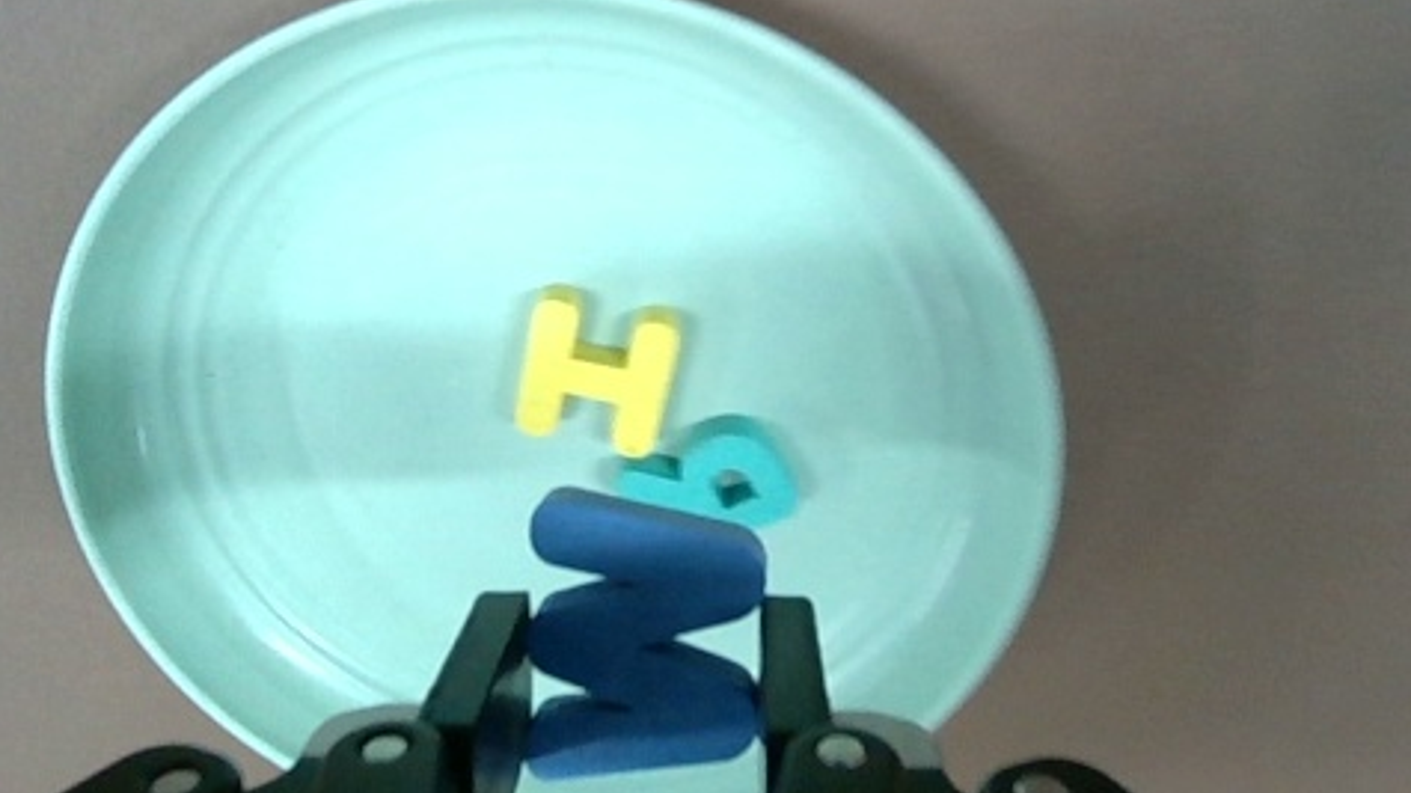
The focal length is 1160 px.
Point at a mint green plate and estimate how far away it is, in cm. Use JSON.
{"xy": [310, 262], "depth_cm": 23.6}
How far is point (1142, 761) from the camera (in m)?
0.287
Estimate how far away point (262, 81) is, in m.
0.206
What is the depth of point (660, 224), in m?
0.230
